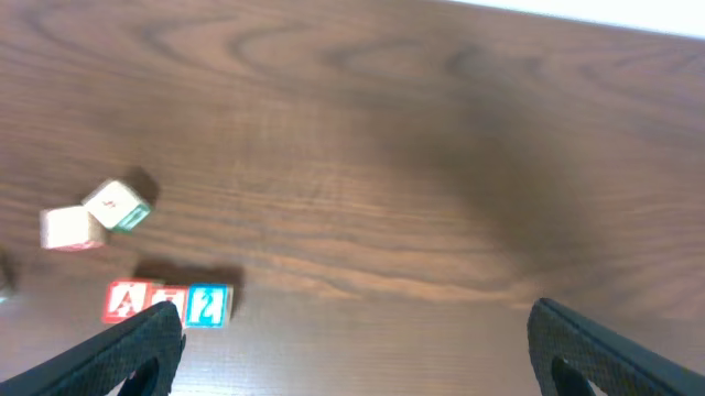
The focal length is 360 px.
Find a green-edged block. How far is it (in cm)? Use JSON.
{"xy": [133, 219], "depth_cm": 30.9}
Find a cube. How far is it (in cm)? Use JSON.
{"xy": [114, 204], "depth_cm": 29.4}
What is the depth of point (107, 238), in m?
0.32
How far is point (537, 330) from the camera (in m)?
0.09
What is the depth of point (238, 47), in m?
0.38
